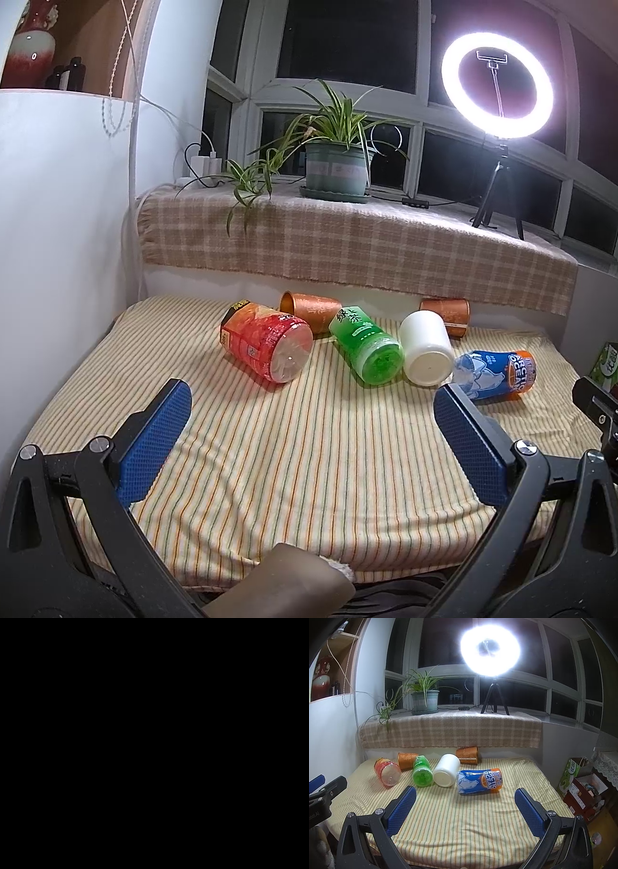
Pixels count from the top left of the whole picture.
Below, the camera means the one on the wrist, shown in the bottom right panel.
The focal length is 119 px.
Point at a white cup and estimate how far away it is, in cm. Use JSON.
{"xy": [446, 772], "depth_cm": 34.0}
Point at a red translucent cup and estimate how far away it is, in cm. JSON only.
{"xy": [387, 773], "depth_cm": 33.0}
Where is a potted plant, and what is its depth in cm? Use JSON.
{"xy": [425, 700], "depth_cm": 51.3}
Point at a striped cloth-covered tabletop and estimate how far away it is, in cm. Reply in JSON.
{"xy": [463, 821], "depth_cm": 25.1}
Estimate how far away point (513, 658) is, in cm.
41.3
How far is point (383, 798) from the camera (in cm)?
29.1
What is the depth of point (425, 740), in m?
0.500
